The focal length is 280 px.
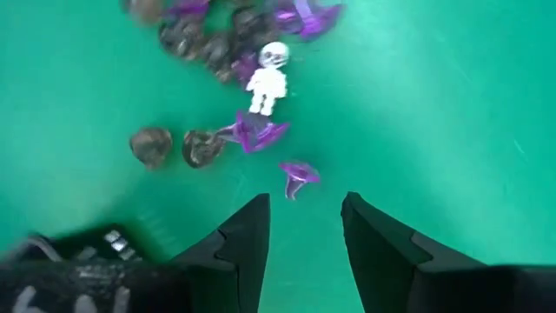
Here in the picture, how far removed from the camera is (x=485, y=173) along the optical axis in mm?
139

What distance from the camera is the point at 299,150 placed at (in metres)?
0.153

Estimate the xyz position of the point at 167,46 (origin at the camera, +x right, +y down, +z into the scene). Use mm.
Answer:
(-61, -59, 150)

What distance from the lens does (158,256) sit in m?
0.181

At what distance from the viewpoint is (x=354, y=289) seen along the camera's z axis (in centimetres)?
16.4

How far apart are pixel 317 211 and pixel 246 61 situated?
8.9cm

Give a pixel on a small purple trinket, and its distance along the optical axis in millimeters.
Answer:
(298, 175), 155 millimeters

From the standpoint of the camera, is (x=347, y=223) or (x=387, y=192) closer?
(x=347, y=223)

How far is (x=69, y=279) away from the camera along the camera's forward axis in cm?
3.5

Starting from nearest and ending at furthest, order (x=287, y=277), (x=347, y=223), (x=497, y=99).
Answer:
(x=347, y=223)
(x=497, y=99)
(x=287, y=277)

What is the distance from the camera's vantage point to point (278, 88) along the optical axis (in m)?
0.141

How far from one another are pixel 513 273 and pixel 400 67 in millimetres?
120

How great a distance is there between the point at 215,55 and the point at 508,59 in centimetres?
13.9

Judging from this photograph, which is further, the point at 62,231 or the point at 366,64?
the point at 62,231

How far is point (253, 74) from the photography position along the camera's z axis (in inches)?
5.65

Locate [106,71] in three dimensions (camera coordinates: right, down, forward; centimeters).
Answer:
(-10.1, -4.9, 16.1)

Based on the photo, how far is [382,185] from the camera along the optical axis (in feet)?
0.490

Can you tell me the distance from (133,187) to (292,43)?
0.416 feet
